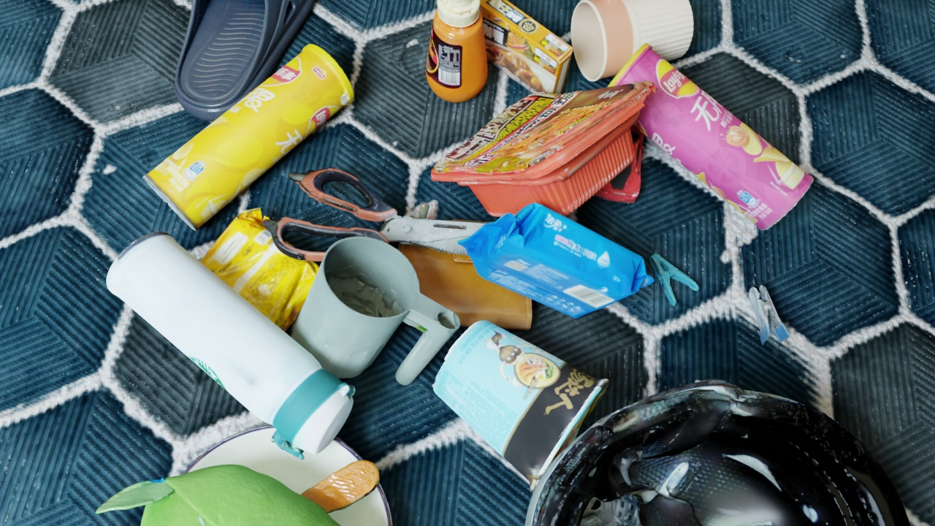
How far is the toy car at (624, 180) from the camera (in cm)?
69.9
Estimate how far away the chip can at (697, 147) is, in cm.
67.0
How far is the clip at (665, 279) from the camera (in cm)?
65.9
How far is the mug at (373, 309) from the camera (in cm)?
57.7
